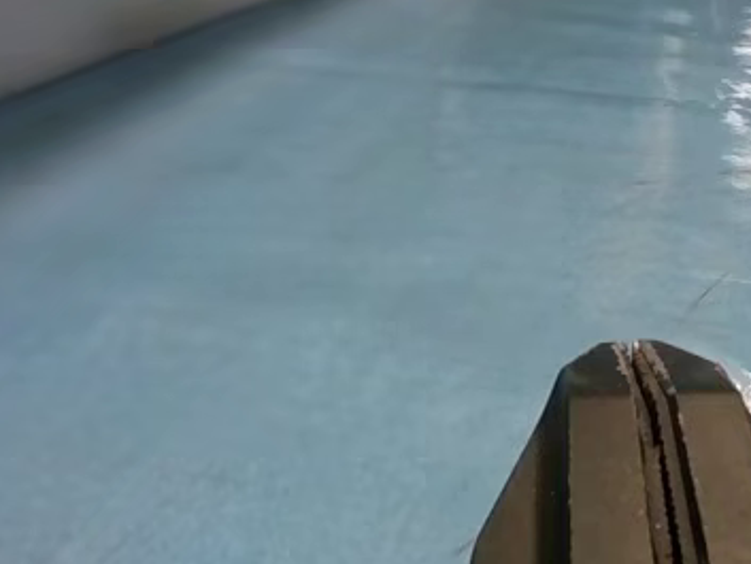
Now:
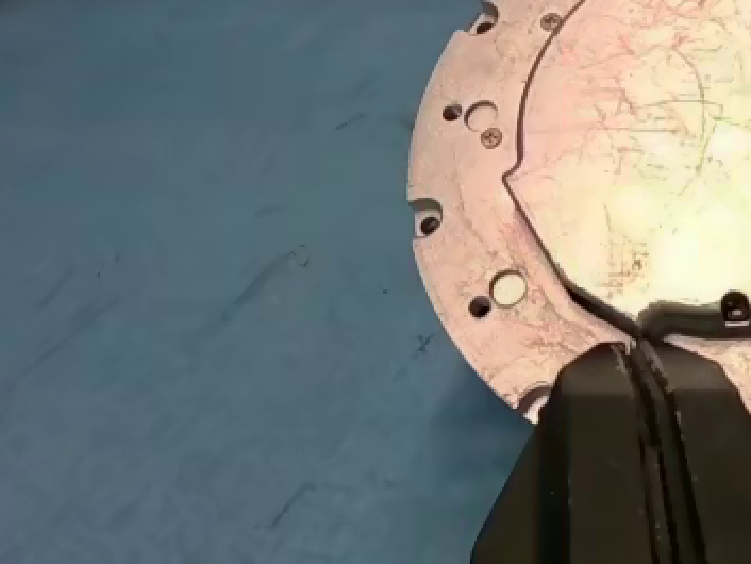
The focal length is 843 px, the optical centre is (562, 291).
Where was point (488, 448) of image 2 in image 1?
out of view
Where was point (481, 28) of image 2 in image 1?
out of view
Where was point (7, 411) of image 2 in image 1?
out of view
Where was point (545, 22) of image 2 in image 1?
out of view
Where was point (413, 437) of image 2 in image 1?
out of view
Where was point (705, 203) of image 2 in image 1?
out of view
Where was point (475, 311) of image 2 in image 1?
out of view
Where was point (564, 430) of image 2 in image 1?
on the gripper
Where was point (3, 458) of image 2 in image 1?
out of view
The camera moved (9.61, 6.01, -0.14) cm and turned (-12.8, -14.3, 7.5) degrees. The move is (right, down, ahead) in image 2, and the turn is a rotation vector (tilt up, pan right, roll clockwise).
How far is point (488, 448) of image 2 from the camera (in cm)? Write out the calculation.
Same point in image 1: out of view, so can't triangulate
Depth by eye ≈ 14.2 cm
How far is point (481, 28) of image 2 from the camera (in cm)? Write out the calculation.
Same point in image 1: out of view, so can't triangulate
Depth by eye ≈ 14.6 cm
